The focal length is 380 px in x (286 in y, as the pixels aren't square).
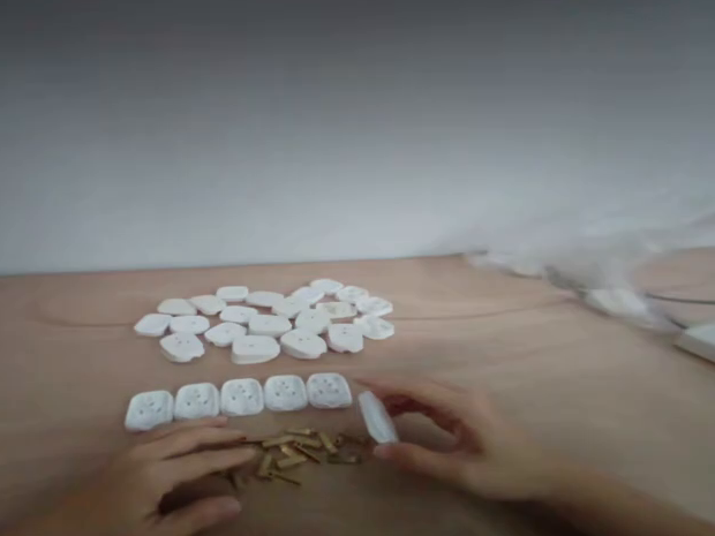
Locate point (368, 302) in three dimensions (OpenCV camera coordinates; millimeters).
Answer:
(12, 62, 531)

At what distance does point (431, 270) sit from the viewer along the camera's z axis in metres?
0.653

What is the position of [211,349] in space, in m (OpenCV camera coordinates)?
(-0.159, 0.119, 0.393)

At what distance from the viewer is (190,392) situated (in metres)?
0.334

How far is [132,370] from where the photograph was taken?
0.349 meters

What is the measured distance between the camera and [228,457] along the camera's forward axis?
25.7cm

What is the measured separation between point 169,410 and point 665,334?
0.553 metres

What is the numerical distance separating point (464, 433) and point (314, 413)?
0.128 meters

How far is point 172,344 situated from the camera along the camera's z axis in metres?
0.387

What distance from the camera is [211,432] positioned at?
27.3 cm

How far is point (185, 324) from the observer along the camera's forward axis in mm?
429

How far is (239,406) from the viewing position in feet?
1.076

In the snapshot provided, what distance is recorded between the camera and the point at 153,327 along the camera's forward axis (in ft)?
1.369

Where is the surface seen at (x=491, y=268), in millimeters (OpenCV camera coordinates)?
(211, 0, 675)

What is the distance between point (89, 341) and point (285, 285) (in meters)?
0.273

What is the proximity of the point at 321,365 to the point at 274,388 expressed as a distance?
0.059m

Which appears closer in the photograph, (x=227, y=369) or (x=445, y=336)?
(x=227, y=369)

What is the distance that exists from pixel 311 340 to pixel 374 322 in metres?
0.092

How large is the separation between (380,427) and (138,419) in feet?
0.662
